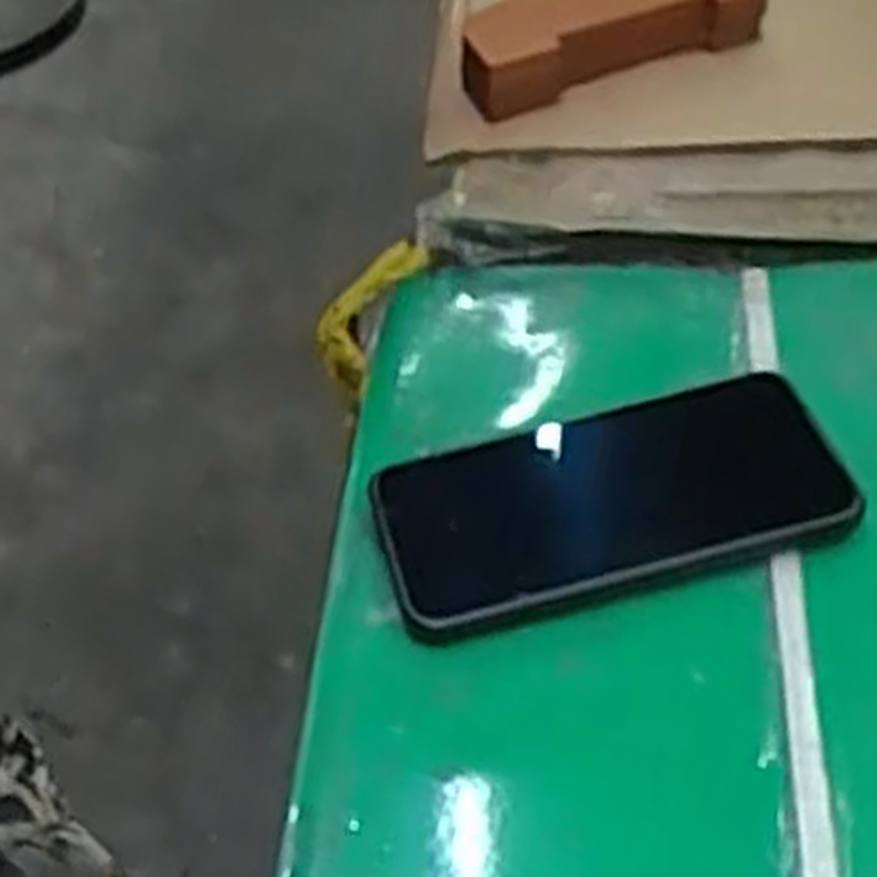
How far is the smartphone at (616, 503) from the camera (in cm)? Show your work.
Edges: (386, 559), (828, 441)
Actual span across the view ≈ 16.2 cm
Apparent span = sqrt((828 - 386)^2 + (559 - 441)^2) = 457 px
Focal length ≈ 1370 px
Distance from the camera = focal length * actual span / apparent span = 1370 * 16.2 / 457 = 48.6 cm
